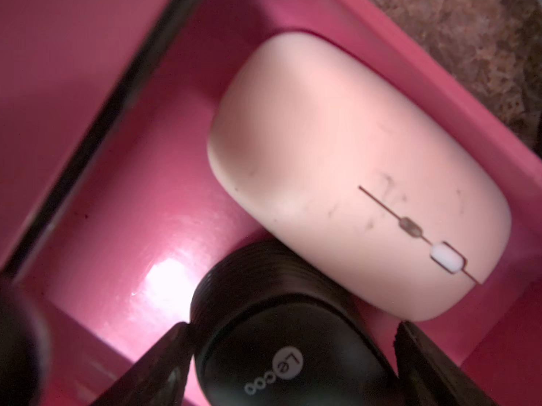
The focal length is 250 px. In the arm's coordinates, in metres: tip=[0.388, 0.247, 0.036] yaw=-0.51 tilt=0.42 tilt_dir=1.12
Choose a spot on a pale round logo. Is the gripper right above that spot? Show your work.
Pale round logo: pixel (288, 359)
Going straight down, the gripper lands at: (292, 333)
Gap right in the image ≈ -0.001 m
Gap up in the image ≈ 0.002 m
Image right, in the arm's axes = (cos(yaw), sin(yaw)) = (cos(-0.51), sin(-0.51)) = (0.873, -0.488)
Image up, in the arm's axes = (-sin(yaw), cos(yaw)) = (0.488, 0.873)
Move = gap right × image right + gap up × image up = -0.001 × (0.873, -0.488) + 0.002 × (0.488, 0.873) = (0.000, 0.002) m
New position = tip + move = (0.388, 0.247) + (0.000, 0.002) = (0.388, 0.249) m
Distance to move = √(0.000² + 0.002²) = 0.002 m
Lined up (within 0.02 m)? 0.002 < 0.02, so yes
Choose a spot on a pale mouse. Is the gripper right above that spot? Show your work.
Pale mouse: pixel (332, 159)
Going straight down, the gripper lands at: (292, 333)
Gap right in the image ≈ 0.012 m
Gap up in the image ≈ 0.061 m
Image right, in the arm's axes = (cos(yaw), sin(yaw)) = (cos(-0.51), sin(-0.51)) = (0.873, -0.488)
Image up, in the arm's axes = (-sin(yaw), cos(yaw)) = (0.488, 0.873)
Move = gap right × image right + gap up × image up = 0.012 × (0.873, -0.488) + 0.061 × (0.488, 0.873) = (0.040, 0.047) m
New position = tip + move = (0.388, 0.247) + (0.040, 0.047) = (0.428, 0.294) m
Distance to move = √(0.040² + 0.047²) = 0.062 m
Lined up (within 0.02 m)? 0.062 ≥ 0.02, so no
